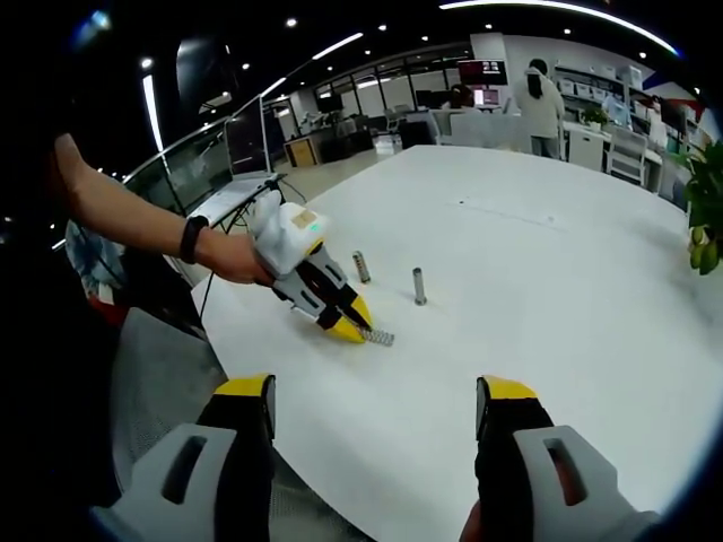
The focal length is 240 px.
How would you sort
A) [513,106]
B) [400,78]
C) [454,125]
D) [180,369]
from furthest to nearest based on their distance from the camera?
1. [400,78]
2. [513,106]
3. [454,125]
4. [180,369]

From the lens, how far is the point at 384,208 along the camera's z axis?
58.2cm

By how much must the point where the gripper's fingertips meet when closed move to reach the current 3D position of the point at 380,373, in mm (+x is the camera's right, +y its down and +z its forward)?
(6, 50, 135)

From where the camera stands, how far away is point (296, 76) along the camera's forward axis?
4358mm

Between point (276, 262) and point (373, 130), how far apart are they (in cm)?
592.0

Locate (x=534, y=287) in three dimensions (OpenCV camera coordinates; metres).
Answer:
(0.238, 0.016, 0.290)

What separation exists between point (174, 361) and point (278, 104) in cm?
661.8

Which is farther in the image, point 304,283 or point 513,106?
point 513,106

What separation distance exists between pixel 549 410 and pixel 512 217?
39.3 centimetres

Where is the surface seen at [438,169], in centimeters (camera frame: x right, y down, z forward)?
(23.0, -36.1, 73.5)

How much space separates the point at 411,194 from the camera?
61.0 centimetres

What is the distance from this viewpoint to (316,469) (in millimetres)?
183

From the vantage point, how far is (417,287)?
0.306 metres

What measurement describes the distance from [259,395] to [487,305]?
296mm

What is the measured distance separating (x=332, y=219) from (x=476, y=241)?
1.192 ft

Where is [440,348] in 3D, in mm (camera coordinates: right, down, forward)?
(82, 86, 266)

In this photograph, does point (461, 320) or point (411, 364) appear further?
point (461, 320)

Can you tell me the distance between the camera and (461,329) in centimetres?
27.8

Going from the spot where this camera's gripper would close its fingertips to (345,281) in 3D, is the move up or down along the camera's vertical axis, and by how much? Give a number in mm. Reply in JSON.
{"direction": "up", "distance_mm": 55}

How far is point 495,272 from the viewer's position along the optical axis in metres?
0.333

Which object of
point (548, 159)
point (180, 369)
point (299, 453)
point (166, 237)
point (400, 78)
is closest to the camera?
point (299, 453)

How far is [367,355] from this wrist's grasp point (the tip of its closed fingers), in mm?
162

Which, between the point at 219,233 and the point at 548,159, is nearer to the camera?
the point at 219,233

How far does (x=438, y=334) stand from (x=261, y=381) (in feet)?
0.784

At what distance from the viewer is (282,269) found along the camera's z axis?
0.227 m

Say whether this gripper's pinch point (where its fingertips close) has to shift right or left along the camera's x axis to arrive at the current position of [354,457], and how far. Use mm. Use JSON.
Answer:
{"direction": "left", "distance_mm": 21}

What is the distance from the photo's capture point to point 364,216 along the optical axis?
22.61 inches
